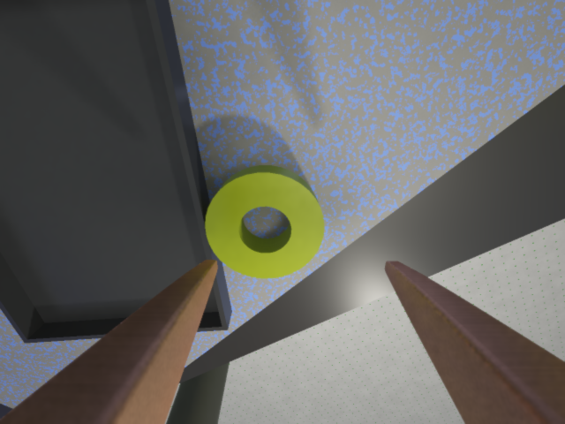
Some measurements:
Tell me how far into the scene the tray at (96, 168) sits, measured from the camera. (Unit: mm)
146

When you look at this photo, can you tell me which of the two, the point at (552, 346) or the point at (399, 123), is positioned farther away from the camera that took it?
point at (552, 346)

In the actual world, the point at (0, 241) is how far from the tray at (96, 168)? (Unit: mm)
94

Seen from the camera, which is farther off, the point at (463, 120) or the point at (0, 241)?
point at (0, 241)

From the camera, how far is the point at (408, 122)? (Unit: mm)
141

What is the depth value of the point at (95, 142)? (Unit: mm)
140

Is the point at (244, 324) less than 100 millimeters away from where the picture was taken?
Nope

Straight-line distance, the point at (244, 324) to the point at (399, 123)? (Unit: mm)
189

